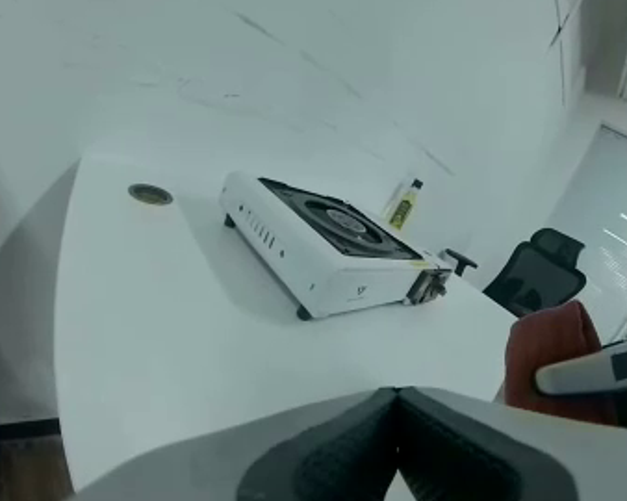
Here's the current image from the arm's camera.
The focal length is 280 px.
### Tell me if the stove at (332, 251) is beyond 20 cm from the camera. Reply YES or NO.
YES.

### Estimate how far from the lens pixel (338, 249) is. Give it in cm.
31.3 cm.

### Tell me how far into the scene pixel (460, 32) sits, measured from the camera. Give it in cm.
66.8 cm.

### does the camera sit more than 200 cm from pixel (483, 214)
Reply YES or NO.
NO.

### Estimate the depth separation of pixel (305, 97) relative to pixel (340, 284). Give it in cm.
29.3 cm.

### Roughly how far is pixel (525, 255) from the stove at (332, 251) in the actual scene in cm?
163.9 cm.

